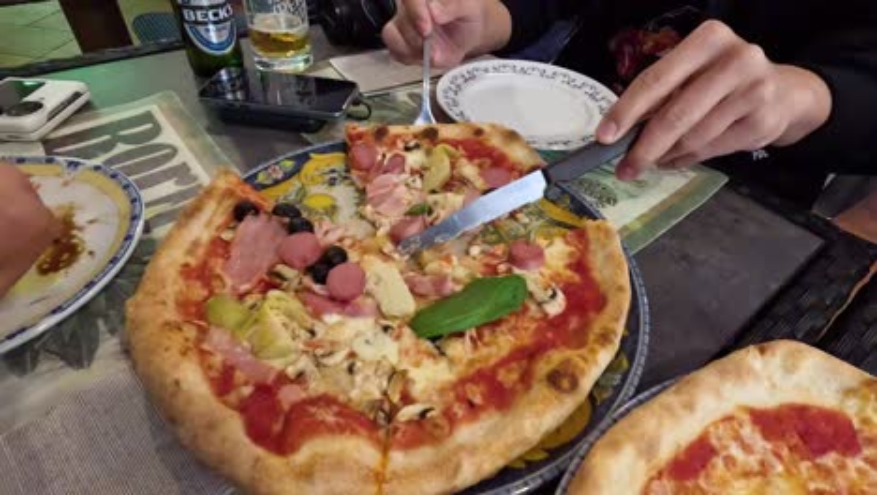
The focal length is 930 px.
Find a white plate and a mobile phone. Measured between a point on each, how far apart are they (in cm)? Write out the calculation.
White plate: at (527, 100), depth ≈ 88.8 cm
Mobile phone: at (278, 94), depth ≈ 85.0 cm
Offset across the image ≈ 23.2 cm
Depth offset = 88.8 - 85.0 = 3.8 cm
Total distance = √(offset across the image² + depth offset²) = √(23.2² + 3.8²) = 23.5 cm
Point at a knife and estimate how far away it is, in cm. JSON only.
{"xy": [520, 192], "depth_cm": 69.0}
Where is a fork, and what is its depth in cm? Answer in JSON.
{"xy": [426, 85], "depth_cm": 85.4}
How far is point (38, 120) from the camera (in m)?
0.819
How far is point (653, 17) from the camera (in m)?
1.028
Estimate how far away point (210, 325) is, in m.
0.636
